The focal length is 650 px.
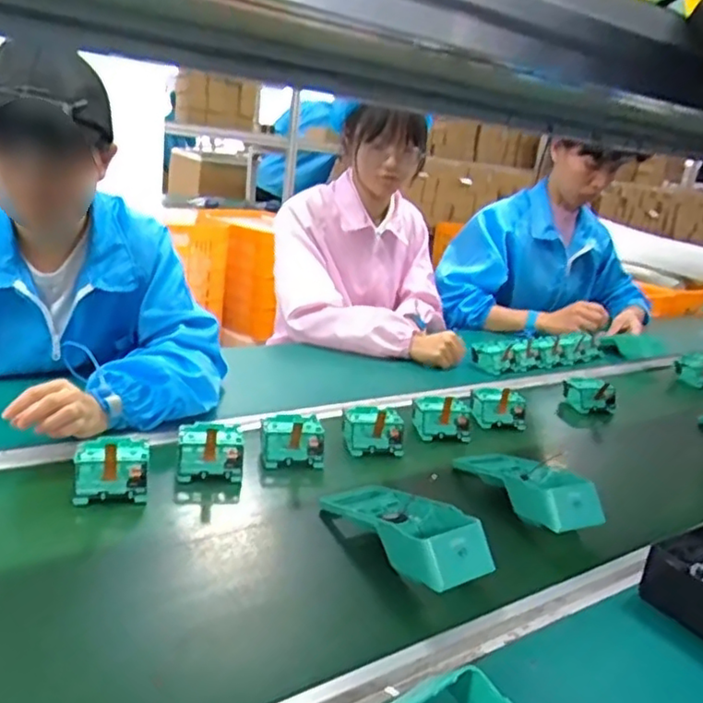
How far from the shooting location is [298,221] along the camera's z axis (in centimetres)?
136.2

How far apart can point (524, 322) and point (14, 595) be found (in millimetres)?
1202

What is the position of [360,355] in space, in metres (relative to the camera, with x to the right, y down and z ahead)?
(0.016, 0.008, 1.222)

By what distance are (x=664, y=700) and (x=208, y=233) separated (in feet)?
6.842

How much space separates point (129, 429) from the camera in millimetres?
808

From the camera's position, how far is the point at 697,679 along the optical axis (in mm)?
523

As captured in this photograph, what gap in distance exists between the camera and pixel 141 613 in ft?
1.957

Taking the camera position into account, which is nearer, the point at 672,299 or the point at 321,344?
the point at 321,344

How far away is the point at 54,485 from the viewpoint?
66.9 cm

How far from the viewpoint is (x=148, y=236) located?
3.194 ft

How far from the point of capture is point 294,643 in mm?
591

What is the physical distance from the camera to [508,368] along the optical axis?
121.5cm

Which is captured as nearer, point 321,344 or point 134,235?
point 134,235

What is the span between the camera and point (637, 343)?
1.391 metres

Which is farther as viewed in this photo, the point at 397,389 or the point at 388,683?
the point at 397,389

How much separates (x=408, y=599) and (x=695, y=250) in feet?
6.186

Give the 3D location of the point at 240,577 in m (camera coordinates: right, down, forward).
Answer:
(-0.107, 0.218, 0.620)

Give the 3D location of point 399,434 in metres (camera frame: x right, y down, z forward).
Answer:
(0.063, 0.110, 0.855)

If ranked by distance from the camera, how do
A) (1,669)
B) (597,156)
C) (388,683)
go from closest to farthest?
(388,683) < (1,669) < (597,156)

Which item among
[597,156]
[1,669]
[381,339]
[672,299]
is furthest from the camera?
[672,299]

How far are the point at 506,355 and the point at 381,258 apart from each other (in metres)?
0.365

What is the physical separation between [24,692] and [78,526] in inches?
5.82

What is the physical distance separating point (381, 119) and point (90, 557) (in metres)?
0.964
